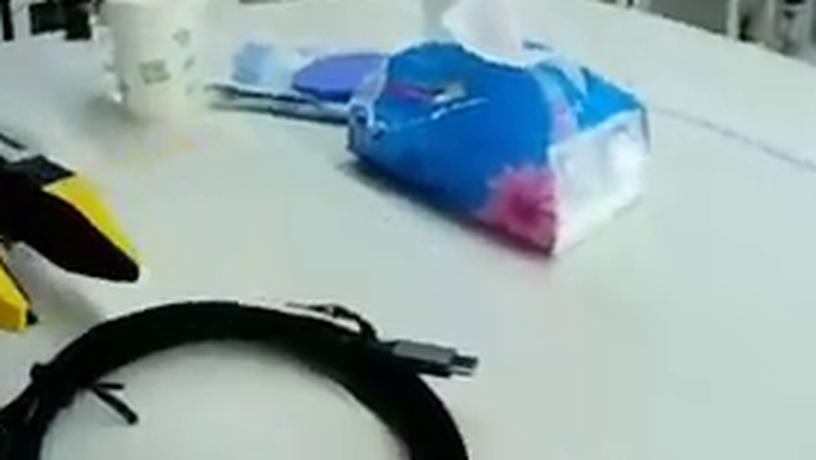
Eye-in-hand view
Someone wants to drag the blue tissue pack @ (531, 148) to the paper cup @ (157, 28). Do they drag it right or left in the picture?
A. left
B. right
A
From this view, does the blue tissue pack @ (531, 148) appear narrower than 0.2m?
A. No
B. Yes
B
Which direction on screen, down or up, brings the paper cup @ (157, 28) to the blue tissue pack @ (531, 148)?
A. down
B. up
A
